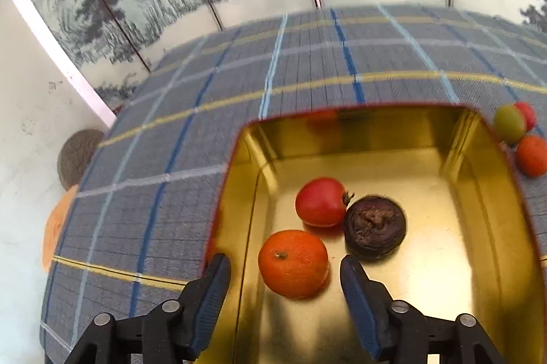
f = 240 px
Q: Is the measured width of the red fruit @ column 323, row 199 above 1 cm?
A: yep
Q: Which way should someone move the dark purple fruit @ column 374, row 221 so it appears centred left-to-right in the photo, with the camera unchanged?
A: left
Q: With respect to the red fruit @ column 323, row 199, what is the relative position of the dark purple fruit @ column 374, row 221 along the camera's left/right, up/down and forward/back axes? In cm, please.
A: right: 2.6 cm, down: 1.2 cm and back: 1.8 cm
